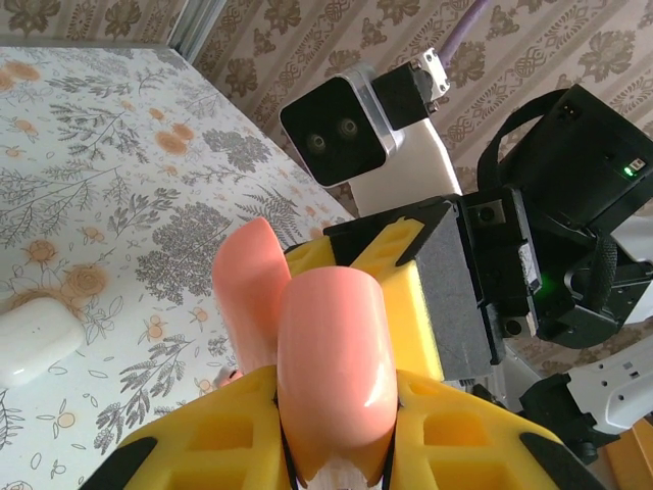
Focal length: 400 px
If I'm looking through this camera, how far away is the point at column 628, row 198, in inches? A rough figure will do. 8
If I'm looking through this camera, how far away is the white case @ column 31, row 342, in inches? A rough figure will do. 10
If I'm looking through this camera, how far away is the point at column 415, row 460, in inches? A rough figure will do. 2
